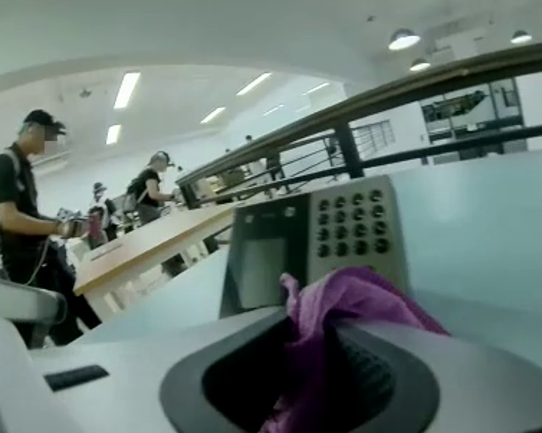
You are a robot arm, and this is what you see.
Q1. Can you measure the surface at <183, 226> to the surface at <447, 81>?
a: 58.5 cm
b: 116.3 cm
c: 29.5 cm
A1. b

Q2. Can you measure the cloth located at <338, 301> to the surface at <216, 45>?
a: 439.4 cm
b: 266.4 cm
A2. b

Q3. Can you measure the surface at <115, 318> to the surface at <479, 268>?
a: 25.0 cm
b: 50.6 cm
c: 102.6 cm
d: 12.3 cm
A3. b

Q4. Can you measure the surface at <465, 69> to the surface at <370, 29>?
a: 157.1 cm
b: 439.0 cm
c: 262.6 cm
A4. b

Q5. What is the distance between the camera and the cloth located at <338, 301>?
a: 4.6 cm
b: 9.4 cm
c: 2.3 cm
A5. b

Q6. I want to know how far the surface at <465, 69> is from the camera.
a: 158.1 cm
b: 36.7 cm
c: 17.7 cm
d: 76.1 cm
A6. b

